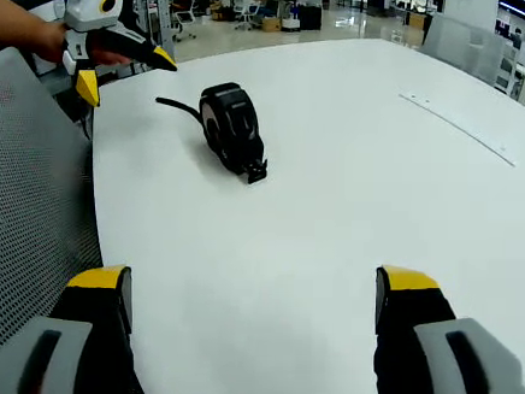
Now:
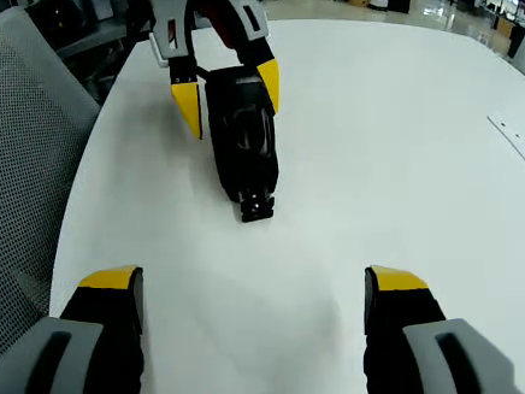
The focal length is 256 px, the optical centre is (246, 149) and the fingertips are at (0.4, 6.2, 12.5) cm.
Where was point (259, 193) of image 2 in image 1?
[254, 162]
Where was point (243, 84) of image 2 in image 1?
[221, 96]
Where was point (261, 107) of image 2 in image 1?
[248, 103]
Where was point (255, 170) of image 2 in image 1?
[249, 150]
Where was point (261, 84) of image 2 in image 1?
[243, 91]
